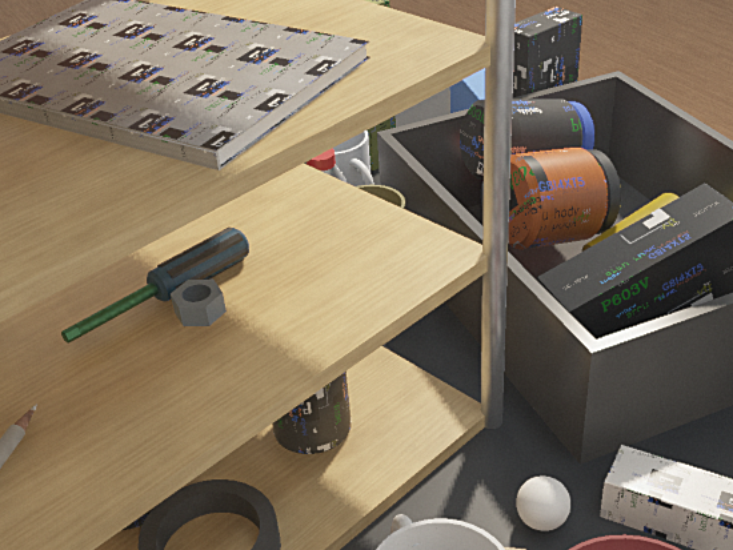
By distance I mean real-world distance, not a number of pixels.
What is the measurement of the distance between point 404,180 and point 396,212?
20.8 centimetres

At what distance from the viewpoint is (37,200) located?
494mm

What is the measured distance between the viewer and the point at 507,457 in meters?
0.788

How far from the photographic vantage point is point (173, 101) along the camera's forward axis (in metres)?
0.553

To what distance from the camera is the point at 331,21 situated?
2.193 ft

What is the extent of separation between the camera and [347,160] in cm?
106.5

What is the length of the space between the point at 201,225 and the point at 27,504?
0.292 meters

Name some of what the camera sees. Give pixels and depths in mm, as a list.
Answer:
- ball (543, 504): 700 mm
- book (153, 76): 583 mm
- box (659, 265): 750 mm

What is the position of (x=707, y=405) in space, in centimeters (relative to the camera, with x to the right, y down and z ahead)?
(28.8, 11.0, 80.4)

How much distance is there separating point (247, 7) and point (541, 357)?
359mm

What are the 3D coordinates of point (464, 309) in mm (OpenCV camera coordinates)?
(94, 33, 919)

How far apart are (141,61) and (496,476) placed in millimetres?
419

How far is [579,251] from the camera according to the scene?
1.016 m

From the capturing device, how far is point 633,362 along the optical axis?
0.733 meters

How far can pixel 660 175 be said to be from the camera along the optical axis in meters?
1.058
